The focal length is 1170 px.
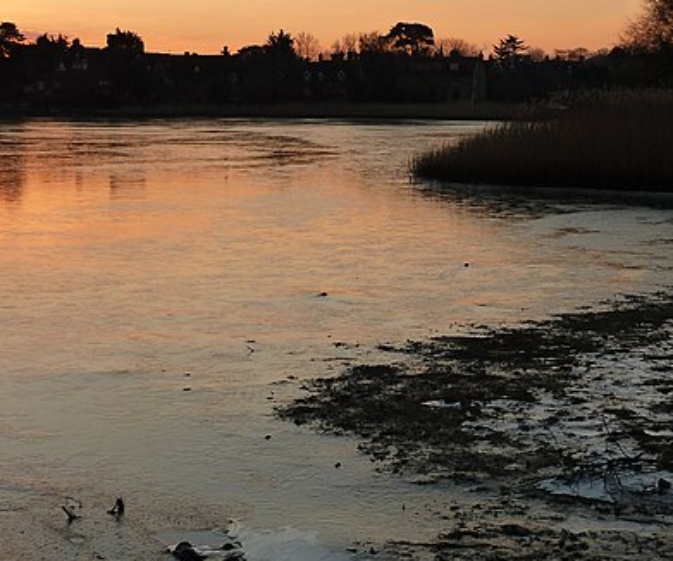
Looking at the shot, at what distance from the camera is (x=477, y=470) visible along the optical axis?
622 cm

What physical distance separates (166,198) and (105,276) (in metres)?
9.58

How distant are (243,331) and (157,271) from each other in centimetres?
372

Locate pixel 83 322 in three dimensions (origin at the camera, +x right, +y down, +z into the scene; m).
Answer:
(-2.25, 0.37, 10.31)

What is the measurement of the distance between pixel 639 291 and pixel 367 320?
337 centimetres

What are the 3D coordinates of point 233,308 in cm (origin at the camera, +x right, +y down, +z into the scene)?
(-97, 27, 1101)

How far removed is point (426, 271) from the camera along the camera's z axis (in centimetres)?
1363

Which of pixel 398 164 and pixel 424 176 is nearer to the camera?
pixel 424 176

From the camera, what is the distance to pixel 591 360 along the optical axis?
8789mm

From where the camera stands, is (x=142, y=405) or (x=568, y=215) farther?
(x=568, y=215)

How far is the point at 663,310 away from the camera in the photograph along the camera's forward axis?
11023 millimetres

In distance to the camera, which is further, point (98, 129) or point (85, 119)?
point (85, 119)

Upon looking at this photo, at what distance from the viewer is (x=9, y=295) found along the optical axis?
38.6ft

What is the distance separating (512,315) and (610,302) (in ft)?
4.30

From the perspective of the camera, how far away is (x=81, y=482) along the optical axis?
6.12 meters

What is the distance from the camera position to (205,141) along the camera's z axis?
1783 inches

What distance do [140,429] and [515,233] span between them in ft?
37.1

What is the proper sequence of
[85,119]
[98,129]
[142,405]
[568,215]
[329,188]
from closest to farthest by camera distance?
[142,405]
[568,215]
[329,188]
[98,129]
[85,119]

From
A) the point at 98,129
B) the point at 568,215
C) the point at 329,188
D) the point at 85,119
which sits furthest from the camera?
the point at 85,119

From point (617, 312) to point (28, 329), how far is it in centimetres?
534

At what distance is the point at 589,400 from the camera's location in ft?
25.0

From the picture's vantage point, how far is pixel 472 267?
1398 cm

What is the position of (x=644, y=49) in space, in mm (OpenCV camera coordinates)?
(13546, -10174, 52432)
